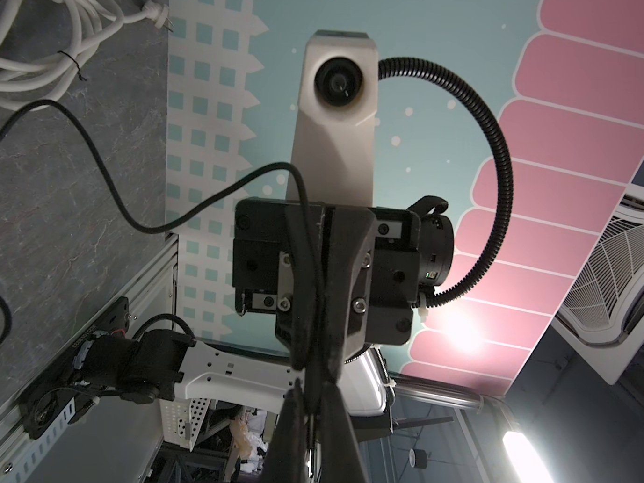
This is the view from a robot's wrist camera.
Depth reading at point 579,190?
Approx. 66.0cm

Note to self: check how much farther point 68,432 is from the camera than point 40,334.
Approx. 9.2cm

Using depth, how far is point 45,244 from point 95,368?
Approx. 18.5cm

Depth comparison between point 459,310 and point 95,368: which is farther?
Point 459,310

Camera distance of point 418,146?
Approx. 63.4cm

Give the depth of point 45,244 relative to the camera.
Approx. 33.8cm

